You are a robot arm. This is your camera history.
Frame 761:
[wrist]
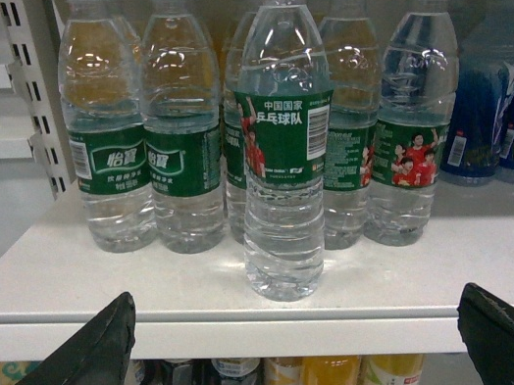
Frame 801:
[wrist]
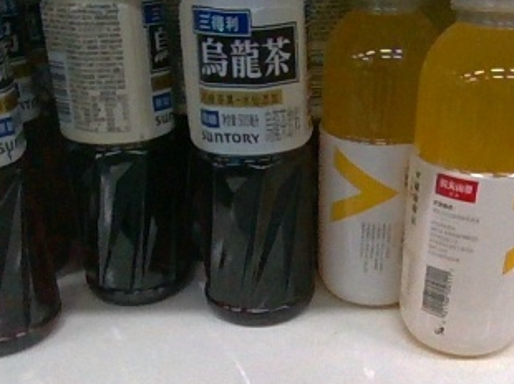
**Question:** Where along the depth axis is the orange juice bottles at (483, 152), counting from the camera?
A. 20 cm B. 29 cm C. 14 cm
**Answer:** B

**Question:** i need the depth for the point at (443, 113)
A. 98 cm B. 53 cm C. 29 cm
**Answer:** C

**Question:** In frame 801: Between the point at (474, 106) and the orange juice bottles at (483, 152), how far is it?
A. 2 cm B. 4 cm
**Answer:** A

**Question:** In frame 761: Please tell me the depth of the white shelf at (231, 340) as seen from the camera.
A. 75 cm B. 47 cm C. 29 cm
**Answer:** C

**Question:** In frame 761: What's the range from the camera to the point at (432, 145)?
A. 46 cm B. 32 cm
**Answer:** B

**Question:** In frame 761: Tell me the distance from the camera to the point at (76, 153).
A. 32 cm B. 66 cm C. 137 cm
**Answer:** A

